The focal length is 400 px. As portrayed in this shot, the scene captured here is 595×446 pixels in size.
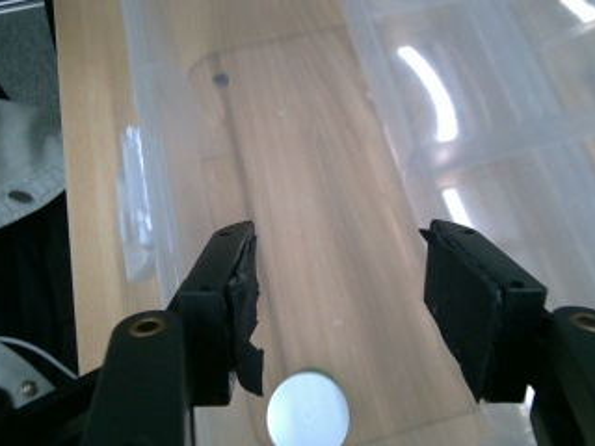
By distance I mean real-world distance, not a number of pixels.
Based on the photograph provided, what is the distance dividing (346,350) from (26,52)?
4.038 feet

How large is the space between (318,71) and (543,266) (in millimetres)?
219

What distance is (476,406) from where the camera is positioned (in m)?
0.24

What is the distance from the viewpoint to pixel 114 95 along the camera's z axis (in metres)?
0.32

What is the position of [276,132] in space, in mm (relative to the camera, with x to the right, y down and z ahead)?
(-16, -68, 306)

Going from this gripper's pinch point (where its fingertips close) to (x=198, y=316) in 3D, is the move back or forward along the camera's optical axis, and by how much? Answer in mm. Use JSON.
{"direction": "back", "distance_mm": 42}

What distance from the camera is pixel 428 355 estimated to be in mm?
251

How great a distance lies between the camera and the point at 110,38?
1.122ft

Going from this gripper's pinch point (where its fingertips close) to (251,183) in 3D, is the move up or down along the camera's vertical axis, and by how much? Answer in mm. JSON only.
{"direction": "up", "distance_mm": 38}

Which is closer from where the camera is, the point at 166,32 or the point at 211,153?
the point at 211,153

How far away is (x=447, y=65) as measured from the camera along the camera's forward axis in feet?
1.05

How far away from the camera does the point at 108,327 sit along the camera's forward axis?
0.873 ft

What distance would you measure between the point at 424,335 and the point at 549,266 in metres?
0.10

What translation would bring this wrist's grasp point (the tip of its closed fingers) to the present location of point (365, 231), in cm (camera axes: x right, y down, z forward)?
(3.5, -0.3, 16.7)

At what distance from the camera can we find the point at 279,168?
297 mm

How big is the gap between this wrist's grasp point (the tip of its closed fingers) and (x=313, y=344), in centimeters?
16.0

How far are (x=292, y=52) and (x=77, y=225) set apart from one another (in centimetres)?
21.2

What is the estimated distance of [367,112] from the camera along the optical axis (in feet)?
1.01

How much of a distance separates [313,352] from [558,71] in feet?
0.94

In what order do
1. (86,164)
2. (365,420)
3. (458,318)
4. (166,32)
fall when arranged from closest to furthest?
(458,318) → (365,420) → (86,164) → (166,32)

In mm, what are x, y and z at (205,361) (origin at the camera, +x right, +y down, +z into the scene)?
(-16, 25, 72)

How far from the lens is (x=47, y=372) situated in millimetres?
266

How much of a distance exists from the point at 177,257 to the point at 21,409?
0.12 metres

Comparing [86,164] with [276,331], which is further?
[86,164]

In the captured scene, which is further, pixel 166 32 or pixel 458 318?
pixel 166 32

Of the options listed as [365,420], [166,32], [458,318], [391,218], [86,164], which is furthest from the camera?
[166,32]

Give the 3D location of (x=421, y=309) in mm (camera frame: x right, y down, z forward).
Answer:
(80, 56, 260)
